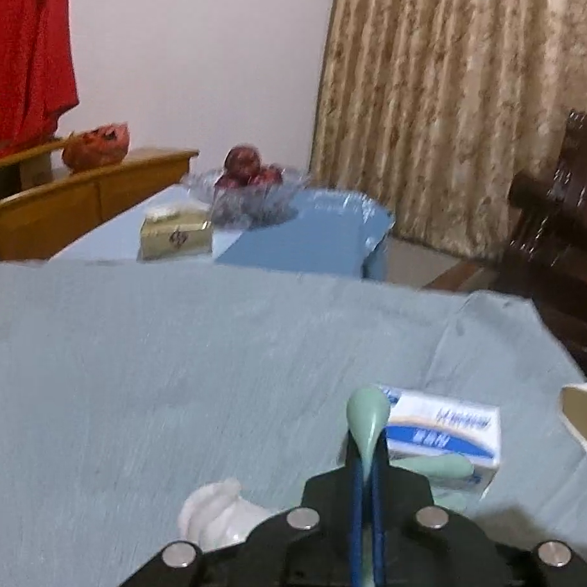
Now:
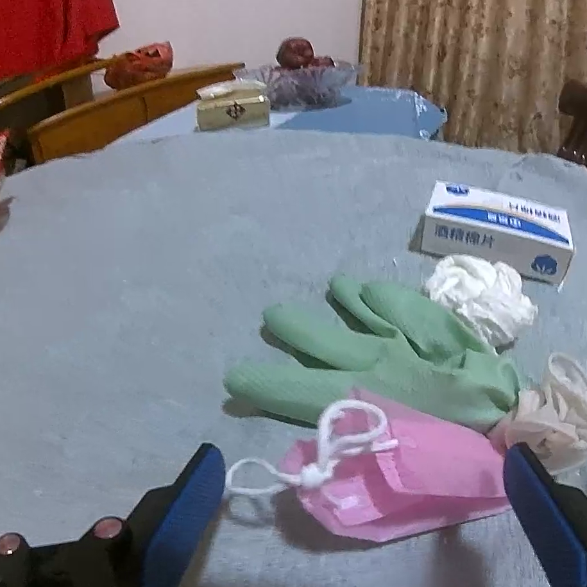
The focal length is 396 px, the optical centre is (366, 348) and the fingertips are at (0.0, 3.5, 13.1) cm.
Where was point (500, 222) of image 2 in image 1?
[427, 442]
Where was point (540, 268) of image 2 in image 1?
[466, 479]
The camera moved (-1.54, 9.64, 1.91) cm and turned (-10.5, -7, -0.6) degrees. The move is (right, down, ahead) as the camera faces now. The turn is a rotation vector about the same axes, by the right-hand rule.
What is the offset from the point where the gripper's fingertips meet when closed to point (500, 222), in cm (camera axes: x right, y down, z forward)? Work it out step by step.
Match in image 1: (427, 442)
Lens distortion: too large to triangulate
Estimated depth ≈ 24.0 cm
Right of the camera ≈ 8.8 cm
Down from the camera ≈ -8.3 cm
Offset = (right, down, depth) - fingertips = (8.8, -8.3, 24.0) - (0.0, 3.5, 13.1) = (8.8, -11.8, 10.9) cm
Would the fingertips close on that exact spot? no
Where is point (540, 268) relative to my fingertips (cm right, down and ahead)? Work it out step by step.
Match in image 1: (466, 479)
Lens distortion: too large to triangulate
Estimated depth ≈ 24.4 cm
Right of the camera ≈ 11.7 cm
Down from the camera ≈ -5.3 cm
Offset = (right, down, depth) - fingertips = (11.7, -5.3, 24.4) - (0.0, 3.5, 13.1) = (11.7, -8.8, 11.3) cm
Would the fingertips close on that exact spot? no
